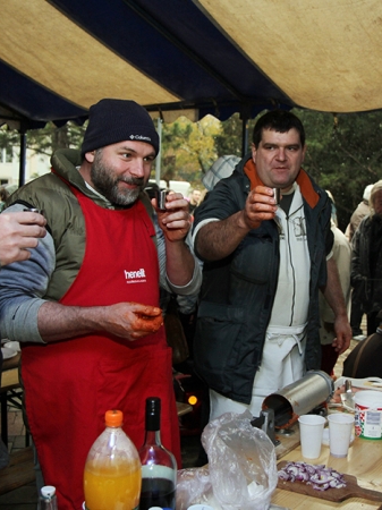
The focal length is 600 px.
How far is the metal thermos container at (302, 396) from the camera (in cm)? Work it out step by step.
Edge pixels: (262, 410), (324, 372)
Actual size ≈ 30.6 cm
Size in pixels = √((324 - 262)² + (410 - 372)²) = 73 px
Depth = focal length × actual size / size in pixels = 600 × 30.6 / 73 = 251.5 cm
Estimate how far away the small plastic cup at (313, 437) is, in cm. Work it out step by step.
Edge pixels: (312, 414), (312, 459)
Actual size ≈ 17.6 cm
Size in pixels = 459 - 414 = 45 px
Depth = focal length × actual size / size in pixels = 600 × 17.6 / 45 = 234.7 cm
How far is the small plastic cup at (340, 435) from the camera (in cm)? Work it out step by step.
Edge pixels: (340, 412), (340, 458)
Actual size ≈ 17.7 cm
Size in pixels = 458 - 412 = 46 px
Depth = focal length × actual size / size in pixels = 600 × 17.7 / 46 = 230.9 cm
